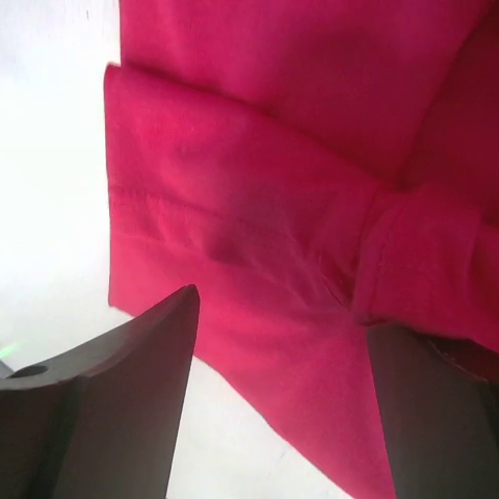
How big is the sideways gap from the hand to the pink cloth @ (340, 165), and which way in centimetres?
1.9cm right
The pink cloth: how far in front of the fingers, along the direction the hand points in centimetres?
1.5cm
